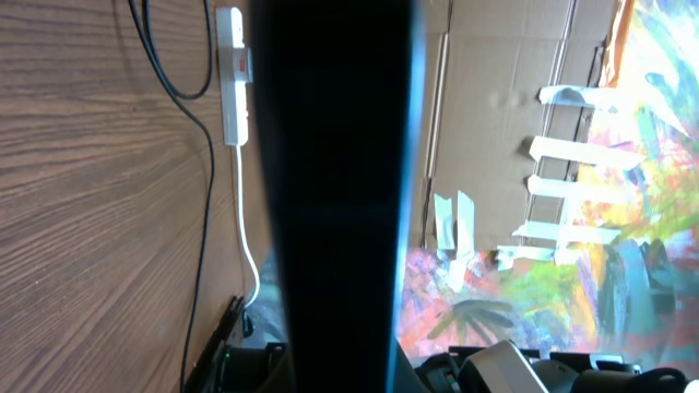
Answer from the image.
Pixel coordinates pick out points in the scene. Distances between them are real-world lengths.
d(the spot at pixel <130, 343>, the spot at pixel <652, 206>):
51.9 inches
the spot at pixel <652, 206> depth value:
41.0 inches
the spot at pixel <176, 324> z distance from camera:
17.0 inches
more distant: the spot at pixel <583, 276> or the spot at pixel <613, 79>:
the spot at pixel <583, 276>
more distant of the spot at pixel <130, 343> / the spot at pixel <553, 145>:
the spot at pixel <553, 145>
